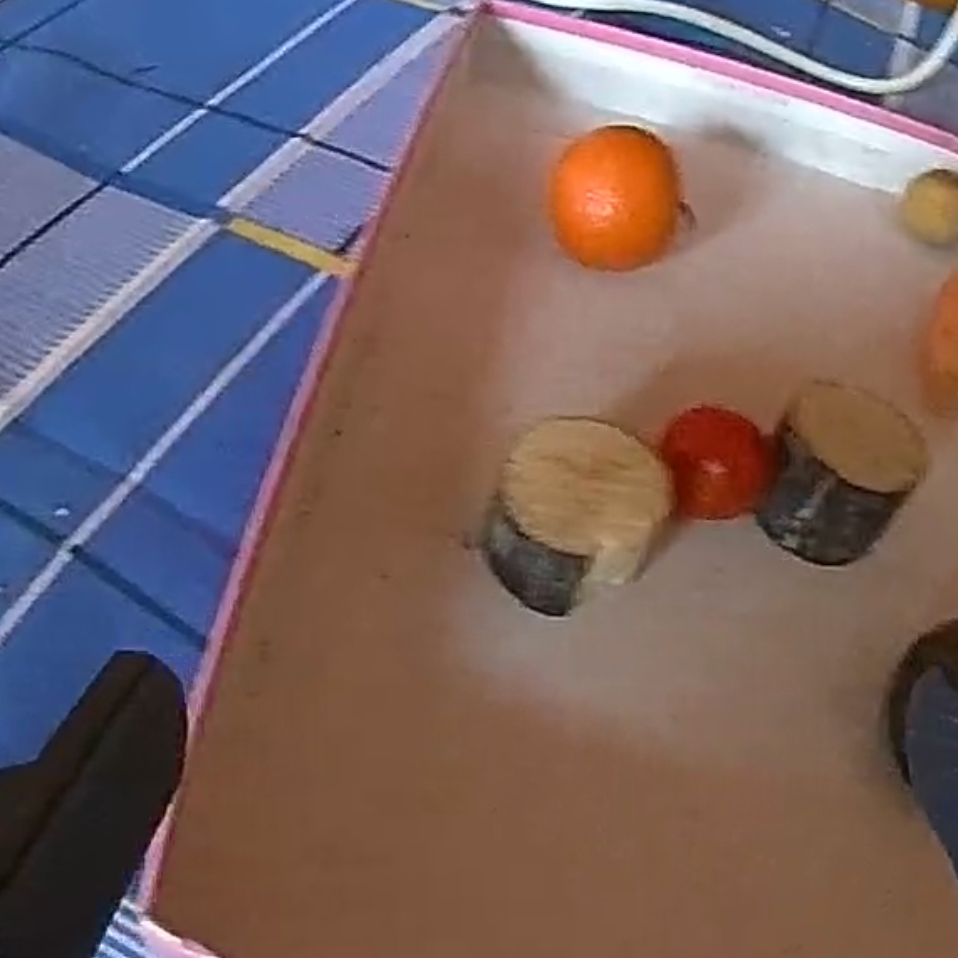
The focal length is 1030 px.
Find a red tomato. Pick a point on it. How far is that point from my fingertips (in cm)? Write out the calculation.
Where the fingertips would meet: at (540, 641), depth: about 13.1 cm
Red tomato: at (715, 452), depth: about 21.5 cm
Forward = object depth - fingertip depth = 21.5 - 13.1 = 8.4 cm
Right of the fingertips: about 3.7 cm
Down from the fingertips: about -1.8 cm
Total distance = sqrt(forward^2 + right^2 + down^2) = sqrt(8.4^2 + 3.7^2 + (-1.8)^2) = 9.4 cm
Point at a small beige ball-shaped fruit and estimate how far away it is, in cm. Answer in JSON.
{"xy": [938, 210], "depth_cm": 32.4}
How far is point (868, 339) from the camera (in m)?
0.289
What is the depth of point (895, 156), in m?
0.342
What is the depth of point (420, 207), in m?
0.274
